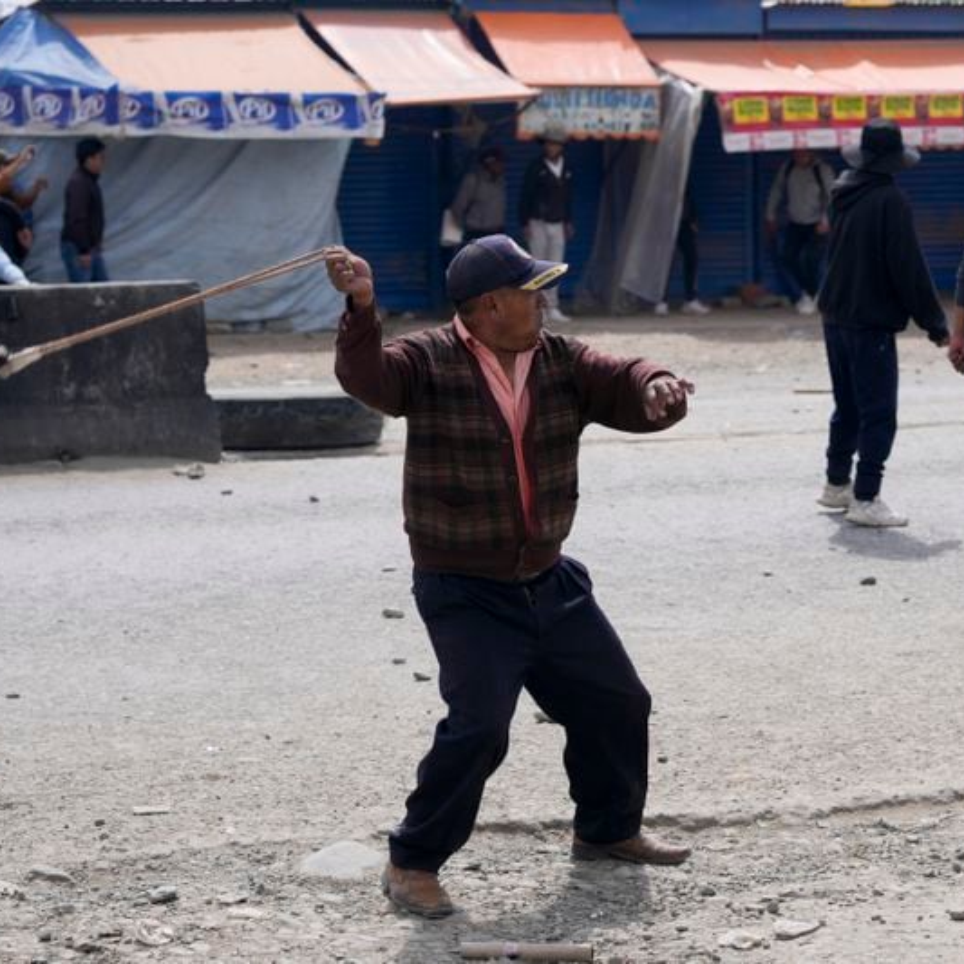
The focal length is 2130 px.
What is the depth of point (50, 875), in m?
5.246
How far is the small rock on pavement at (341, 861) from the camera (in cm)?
535.5
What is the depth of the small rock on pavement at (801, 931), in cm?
495.5
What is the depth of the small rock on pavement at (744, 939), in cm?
489.1
